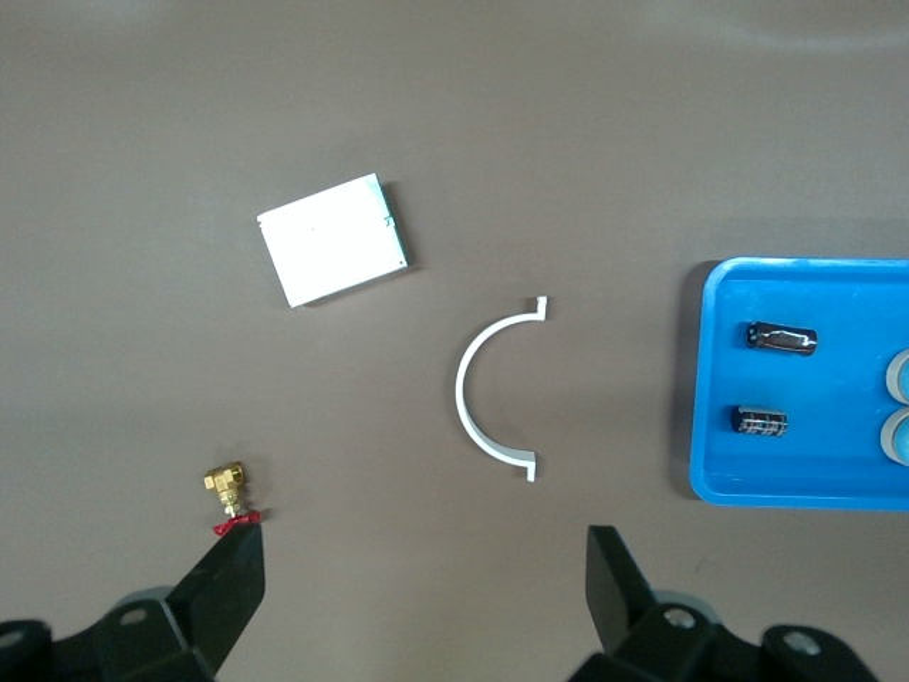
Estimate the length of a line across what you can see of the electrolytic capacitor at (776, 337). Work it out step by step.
Actual size ≈ 7.1 cm
Opposite edges: (746, 333), (817, 343)
Size in the image = √((817 - 746)² + (343 - 333)²) = 72 px
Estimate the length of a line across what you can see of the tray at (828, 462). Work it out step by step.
Actual size ≈ 26.1 cm
Opposite edges: (799, 505), (804, 258)
Size in the image = √((804 - 799)² + (505 - 258)²) = 247 px
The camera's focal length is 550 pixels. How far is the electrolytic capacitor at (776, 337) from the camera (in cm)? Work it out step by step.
Depth = focal length × actual size / size in the image = 550 × 7.1 / 72 = 54.2 cm
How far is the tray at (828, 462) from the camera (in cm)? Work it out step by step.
Depth = focal length × actual size / size in the image = 550 × 26.1 / 247 = 58.1 cm
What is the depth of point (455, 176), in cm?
58.4
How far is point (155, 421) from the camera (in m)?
0.629
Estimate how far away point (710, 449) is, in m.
0.609
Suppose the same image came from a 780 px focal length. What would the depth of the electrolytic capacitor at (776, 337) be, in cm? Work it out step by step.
Depth = focal length × actual size / size in the image = 780 × 7.1 / 72 = 76.9 cm
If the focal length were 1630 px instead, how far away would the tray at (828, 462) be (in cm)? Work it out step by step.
Depth = focal length × actual size / size in the image = 1630 × 26.1 / 247 = 172.2 cm
